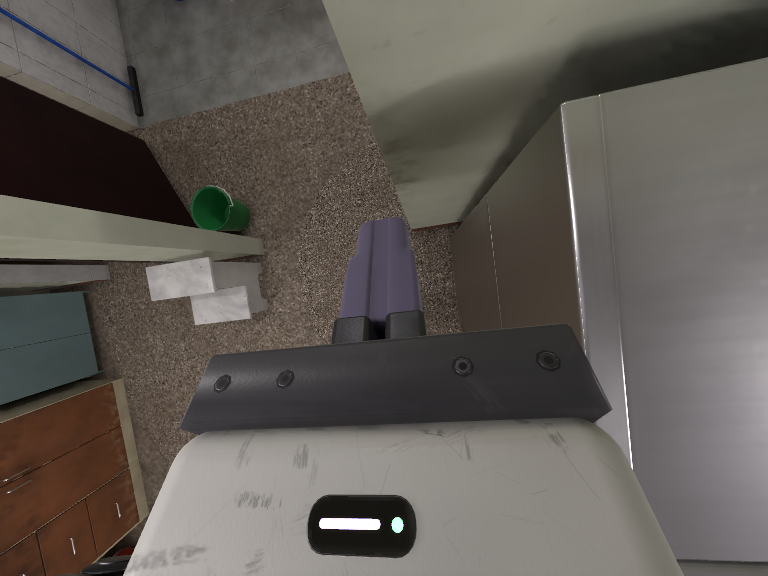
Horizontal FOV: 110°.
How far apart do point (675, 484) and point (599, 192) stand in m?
0.341

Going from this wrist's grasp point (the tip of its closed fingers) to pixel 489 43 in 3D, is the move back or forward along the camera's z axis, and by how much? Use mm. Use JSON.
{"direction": "forward", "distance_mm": 176}

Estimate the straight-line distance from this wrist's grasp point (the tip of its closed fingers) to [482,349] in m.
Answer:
0.077

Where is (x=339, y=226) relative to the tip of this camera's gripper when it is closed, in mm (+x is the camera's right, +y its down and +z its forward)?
(-302, -396, 1696)

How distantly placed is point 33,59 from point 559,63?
258.1 cm

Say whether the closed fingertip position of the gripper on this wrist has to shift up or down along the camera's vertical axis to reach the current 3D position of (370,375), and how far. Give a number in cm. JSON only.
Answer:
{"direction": "down", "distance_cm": 3.8}

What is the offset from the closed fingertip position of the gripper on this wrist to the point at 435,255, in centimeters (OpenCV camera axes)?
(32.8, -19.1, 161.5)

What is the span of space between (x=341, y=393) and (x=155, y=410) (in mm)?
2940

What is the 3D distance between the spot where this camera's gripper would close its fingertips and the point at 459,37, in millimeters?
310

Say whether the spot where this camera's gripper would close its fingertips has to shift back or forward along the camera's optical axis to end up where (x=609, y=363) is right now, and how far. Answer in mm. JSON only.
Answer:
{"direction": "forward", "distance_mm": 178}

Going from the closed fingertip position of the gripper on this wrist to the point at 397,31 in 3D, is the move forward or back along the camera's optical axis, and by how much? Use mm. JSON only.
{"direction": "forward", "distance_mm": 144}

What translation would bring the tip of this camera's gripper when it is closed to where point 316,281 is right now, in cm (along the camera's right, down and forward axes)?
(-47.0, -2.7, 175.1)

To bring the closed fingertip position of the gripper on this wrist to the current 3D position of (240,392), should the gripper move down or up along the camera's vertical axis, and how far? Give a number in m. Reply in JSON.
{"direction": "down", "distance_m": 0.044}

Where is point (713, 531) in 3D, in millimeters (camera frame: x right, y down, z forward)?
(371, 274, 305)

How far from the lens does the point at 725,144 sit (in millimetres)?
276

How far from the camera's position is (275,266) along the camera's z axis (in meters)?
1.919

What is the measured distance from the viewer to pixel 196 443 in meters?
0.062

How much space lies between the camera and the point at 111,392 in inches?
82.31

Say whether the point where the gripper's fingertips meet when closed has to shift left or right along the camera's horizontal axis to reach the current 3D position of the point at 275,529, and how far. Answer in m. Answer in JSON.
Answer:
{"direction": "left", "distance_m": 0.022}

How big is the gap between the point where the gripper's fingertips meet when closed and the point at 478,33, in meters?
0.317
